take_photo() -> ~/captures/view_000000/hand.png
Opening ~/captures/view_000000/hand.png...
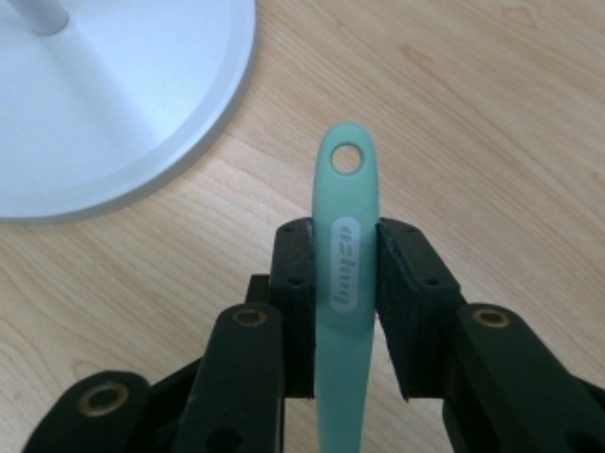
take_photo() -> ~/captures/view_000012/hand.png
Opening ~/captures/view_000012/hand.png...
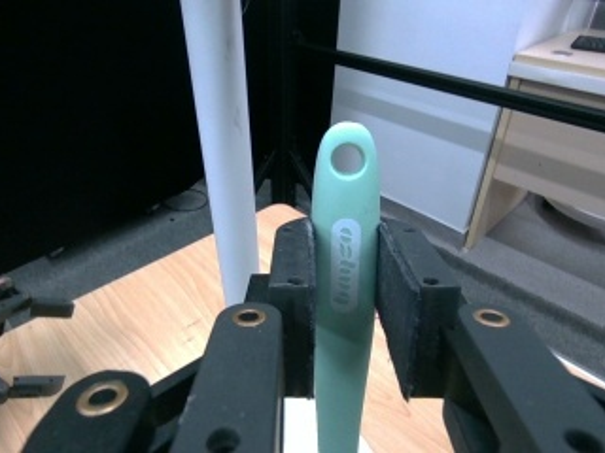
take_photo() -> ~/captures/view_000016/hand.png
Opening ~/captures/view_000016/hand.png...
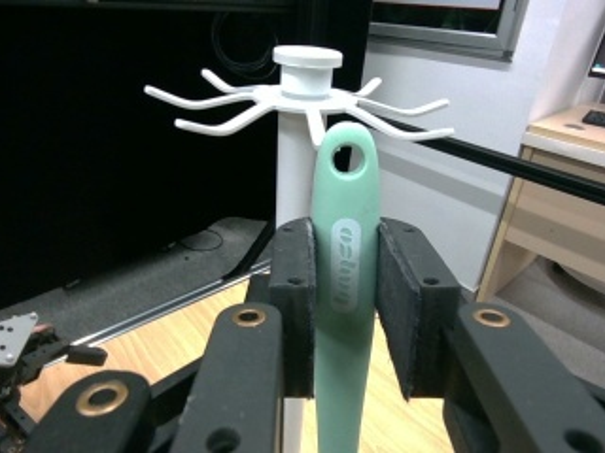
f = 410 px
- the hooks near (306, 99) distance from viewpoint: 6.1 inches
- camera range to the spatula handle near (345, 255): 4.1 inches
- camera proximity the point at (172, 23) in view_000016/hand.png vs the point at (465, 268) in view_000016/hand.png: The point at (172, 23) in view_000016/hand.png
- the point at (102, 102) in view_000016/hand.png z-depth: 51.3 inches
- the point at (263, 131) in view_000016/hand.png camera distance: 71.2 inches
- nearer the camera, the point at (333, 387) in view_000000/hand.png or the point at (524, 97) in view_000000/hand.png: The point at (333, 387) in view_000000/hand.png
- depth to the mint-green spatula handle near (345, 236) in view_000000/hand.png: 4.0 inches
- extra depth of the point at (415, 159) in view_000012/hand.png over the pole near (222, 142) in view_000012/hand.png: 58.2 inches
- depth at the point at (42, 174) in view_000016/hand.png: 50.2 inches
